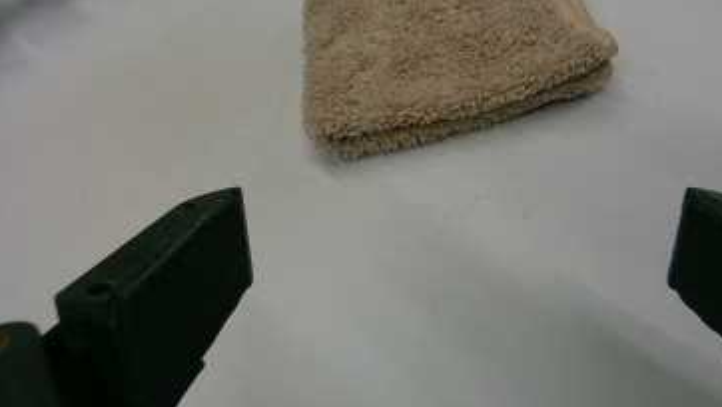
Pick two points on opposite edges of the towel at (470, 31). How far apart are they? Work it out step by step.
Real size ≈ 13.4 cm
Edges: (303, 78), (582, 1)
Apparent size = √((582 − 303)² + (78 − 1)²) = 289 px
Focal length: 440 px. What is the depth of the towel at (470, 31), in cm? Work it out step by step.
Depth = focal length × real size / apparent size = 440 × 13.4 / 289 = 20.4 cm
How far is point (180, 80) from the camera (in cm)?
25.3
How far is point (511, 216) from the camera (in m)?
0.151
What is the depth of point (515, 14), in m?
0.194
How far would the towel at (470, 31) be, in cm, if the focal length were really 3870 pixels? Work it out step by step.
Depth = focal length × real size / apparent size = 3870 × 13.4 / 289 = 179.4 cm
